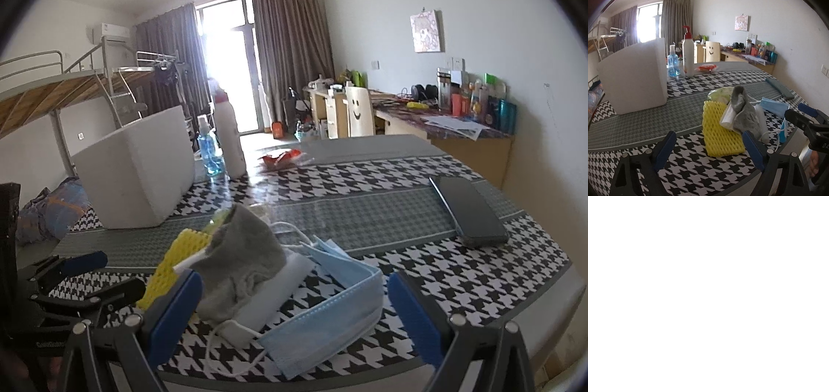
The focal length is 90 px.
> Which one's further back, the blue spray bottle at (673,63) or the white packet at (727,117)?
the blue spray bottle
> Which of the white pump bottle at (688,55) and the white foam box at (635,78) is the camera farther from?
the white pump bottle
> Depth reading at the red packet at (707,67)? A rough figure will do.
39 cm
